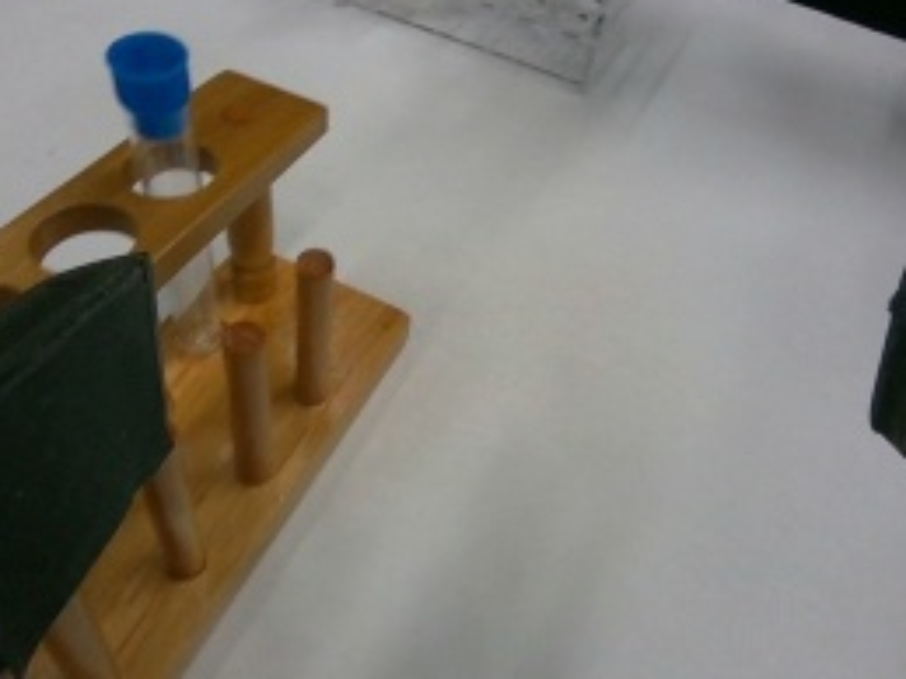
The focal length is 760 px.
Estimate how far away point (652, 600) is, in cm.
21.1
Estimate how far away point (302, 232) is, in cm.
30.0
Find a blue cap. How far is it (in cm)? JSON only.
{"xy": [145, 57], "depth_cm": 15.9}
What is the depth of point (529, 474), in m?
0.235
